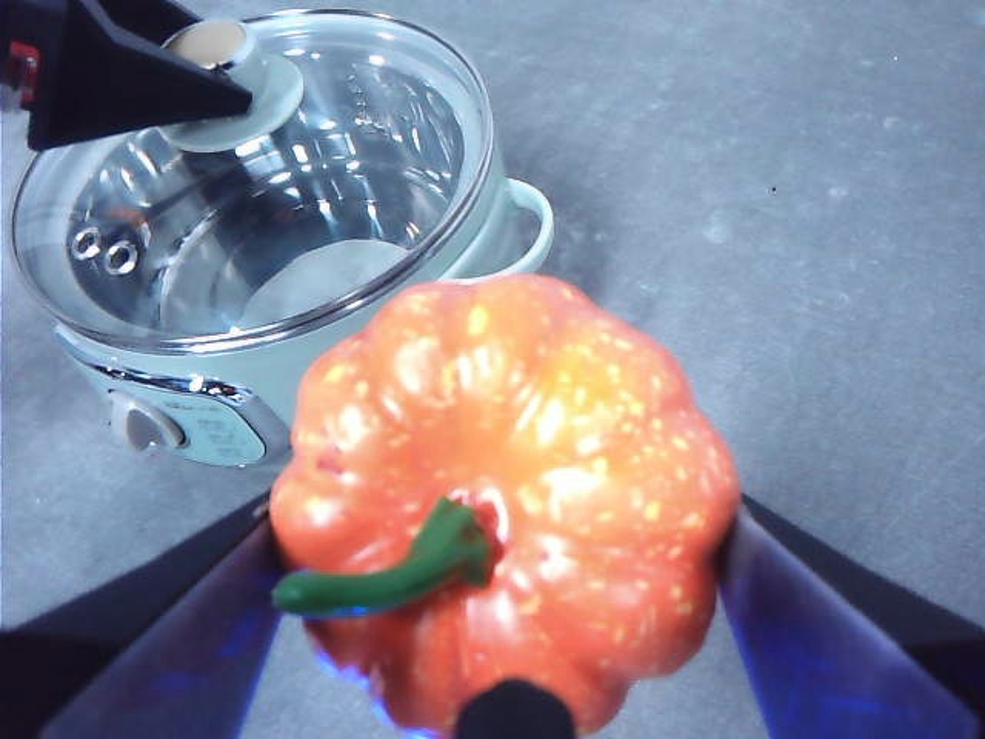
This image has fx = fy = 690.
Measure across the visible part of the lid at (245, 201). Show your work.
Physical size: about 23.6 cm
Endpoints: (62, 319), (465, 61)
Size in the image = sqrt((465 - 62)^2 + (319 - 61)^2) = 479 px
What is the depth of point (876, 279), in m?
0.433
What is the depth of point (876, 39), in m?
0.567
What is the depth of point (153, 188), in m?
0.418
